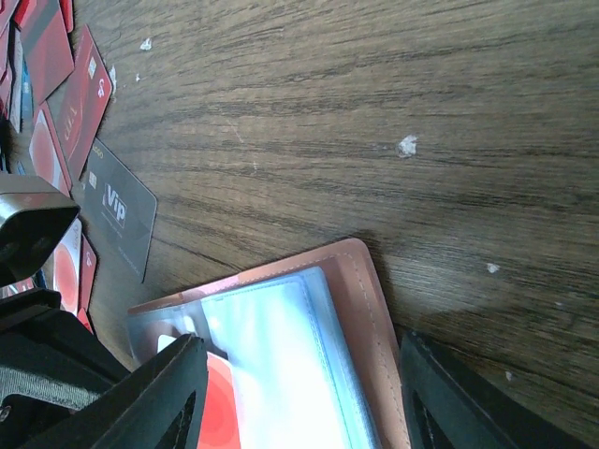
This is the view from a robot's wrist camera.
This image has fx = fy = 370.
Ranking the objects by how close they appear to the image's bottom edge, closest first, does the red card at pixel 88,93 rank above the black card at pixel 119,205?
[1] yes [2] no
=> 2
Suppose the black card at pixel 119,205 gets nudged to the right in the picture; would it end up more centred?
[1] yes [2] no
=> 1
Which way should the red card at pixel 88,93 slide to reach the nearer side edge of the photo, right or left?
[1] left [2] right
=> 1
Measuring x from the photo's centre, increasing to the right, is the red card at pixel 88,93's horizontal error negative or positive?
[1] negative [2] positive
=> 1
